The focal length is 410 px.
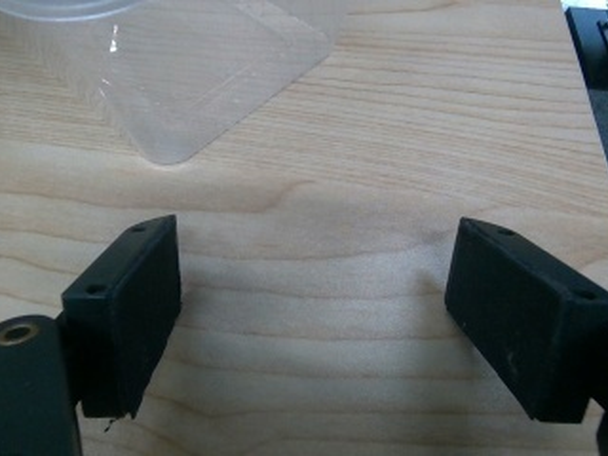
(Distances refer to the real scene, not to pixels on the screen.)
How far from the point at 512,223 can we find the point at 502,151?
26 mm

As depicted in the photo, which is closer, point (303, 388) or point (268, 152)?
point (303, 388)

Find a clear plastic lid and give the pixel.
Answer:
(185, 65)

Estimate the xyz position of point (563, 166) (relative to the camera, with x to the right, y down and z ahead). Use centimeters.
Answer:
(7.9, -1.9, 13.1)

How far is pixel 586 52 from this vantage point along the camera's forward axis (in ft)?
3.533

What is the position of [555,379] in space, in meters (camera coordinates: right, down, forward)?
(0.038, 0.023, 0.066)

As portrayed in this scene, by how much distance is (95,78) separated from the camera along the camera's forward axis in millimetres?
141

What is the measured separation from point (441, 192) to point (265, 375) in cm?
7.2

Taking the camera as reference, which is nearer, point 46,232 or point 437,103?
point 46,232

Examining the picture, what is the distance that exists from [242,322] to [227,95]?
79 millimetres

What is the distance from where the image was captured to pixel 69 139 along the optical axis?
0.128 metres

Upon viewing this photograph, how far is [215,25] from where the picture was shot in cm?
15.7

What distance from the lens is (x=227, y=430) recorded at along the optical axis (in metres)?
0.090

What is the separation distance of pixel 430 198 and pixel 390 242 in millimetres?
20

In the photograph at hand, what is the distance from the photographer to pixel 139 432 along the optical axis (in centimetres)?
8.9

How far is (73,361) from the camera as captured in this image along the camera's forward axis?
62mm

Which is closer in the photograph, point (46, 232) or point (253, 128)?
point (46, 232)

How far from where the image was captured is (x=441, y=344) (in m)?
0.103
